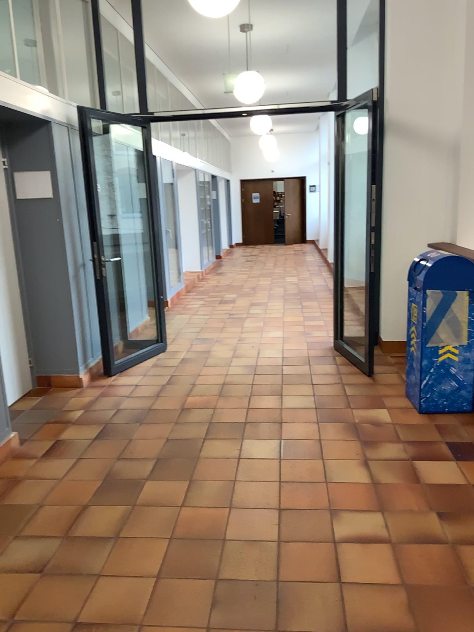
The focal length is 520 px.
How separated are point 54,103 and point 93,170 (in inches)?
23.9

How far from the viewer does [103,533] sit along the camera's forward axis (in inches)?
95.9

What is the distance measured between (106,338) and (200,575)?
2.94 meters

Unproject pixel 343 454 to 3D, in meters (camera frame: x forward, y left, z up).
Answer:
(3.10, -0.63, -0.86)

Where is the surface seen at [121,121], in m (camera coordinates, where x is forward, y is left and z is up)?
(4.69, 1.03, 1.68)

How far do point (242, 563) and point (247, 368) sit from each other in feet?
8.38

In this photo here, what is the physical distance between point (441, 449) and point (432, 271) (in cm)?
111

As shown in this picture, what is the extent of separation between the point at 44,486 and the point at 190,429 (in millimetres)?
1002

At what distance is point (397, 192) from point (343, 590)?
12.4 feet

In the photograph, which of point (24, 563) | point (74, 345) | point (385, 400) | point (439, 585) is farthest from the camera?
point (74, 345)

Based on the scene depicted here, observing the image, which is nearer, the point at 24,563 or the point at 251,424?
the point at 24,563

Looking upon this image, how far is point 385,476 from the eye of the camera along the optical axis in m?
2.84

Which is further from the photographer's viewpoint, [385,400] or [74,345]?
[74,345]

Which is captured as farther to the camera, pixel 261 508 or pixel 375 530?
pixel 261 508

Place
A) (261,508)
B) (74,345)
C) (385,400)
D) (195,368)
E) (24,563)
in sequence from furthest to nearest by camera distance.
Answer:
(195,368), (74,345), (385,400), (261,508), (24,563)

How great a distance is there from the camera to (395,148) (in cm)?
488

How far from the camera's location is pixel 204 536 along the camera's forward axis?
2.40m

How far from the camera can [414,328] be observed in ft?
11.7

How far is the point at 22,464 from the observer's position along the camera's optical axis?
3105mm

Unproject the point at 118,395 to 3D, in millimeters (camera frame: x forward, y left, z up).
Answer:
(4199, 940, -688)

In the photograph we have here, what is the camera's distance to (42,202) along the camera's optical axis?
13.7 feet

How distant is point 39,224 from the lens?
420 cm

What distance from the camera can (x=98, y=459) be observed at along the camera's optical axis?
3.15 meters
